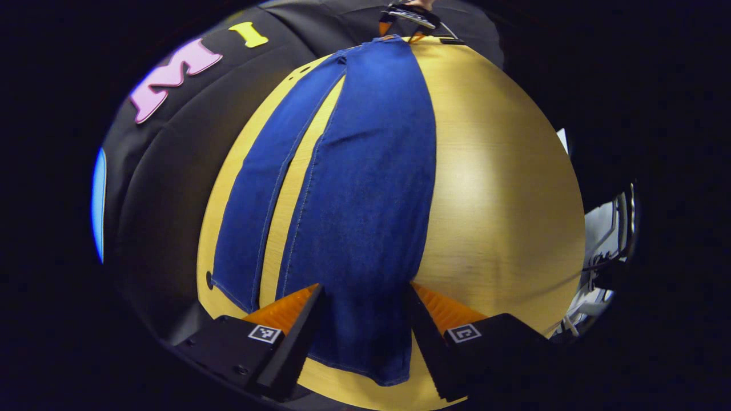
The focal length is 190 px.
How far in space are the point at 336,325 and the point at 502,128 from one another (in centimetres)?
31.1

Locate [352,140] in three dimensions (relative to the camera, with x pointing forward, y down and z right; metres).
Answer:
(0.214, -0.098, -0.016)

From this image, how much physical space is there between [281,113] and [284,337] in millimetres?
460

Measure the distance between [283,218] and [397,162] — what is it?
0.554 ft

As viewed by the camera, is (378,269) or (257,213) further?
(257,213)

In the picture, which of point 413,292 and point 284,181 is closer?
point 413,292

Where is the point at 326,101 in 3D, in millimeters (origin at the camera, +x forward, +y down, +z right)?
(290, -236, -75)

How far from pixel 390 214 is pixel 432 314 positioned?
0.343 ft

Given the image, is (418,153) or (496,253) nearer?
(496,253)

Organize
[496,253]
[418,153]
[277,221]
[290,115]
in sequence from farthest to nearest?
[290,115] > [277,221] > [418,153] > [496,253]

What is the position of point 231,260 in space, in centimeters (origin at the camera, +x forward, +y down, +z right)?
(25.2, 10.3, -24.1)

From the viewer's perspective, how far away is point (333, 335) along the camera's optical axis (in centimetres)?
14.7

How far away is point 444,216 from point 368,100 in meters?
0.218

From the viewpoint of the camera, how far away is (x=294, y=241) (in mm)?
209

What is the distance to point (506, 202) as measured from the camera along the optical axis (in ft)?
0.437

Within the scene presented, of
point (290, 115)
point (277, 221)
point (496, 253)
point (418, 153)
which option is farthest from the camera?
point (290, 115)

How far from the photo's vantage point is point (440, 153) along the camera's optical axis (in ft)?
0.566

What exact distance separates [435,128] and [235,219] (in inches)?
14.19

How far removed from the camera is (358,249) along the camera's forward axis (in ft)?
0.551

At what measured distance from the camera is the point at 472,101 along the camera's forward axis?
0.174 m

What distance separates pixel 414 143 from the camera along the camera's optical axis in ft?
0.603

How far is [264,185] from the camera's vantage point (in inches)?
10.71

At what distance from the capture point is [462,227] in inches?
5.70
